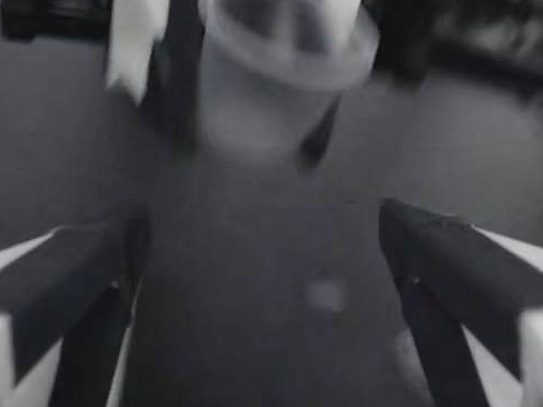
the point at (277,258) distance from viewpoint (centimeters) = 39.4
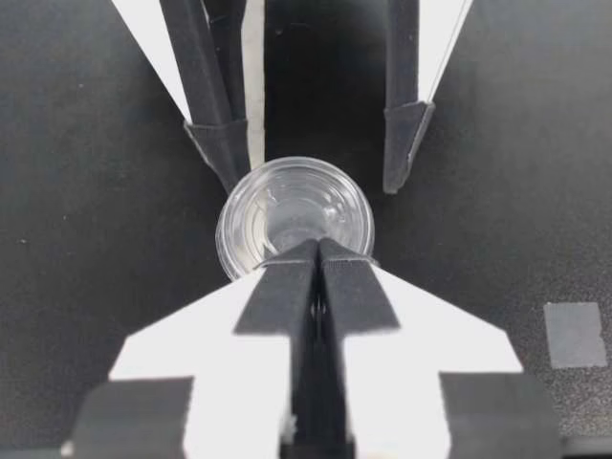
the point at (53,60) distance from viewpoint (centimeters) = 22.4
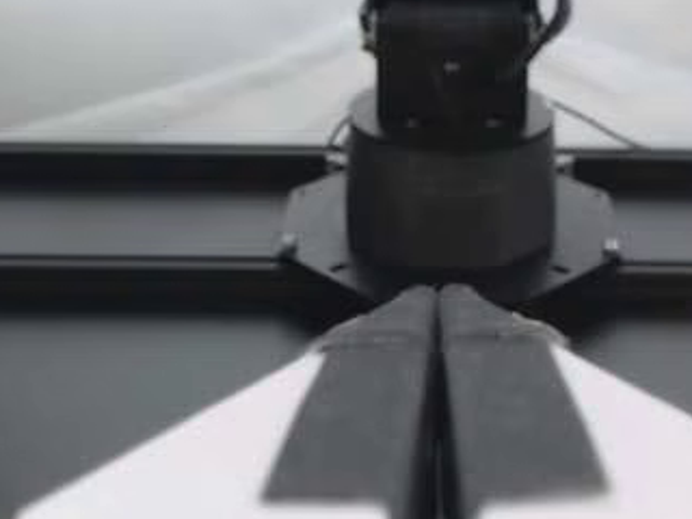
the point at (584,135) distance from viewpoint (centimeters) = 98.0
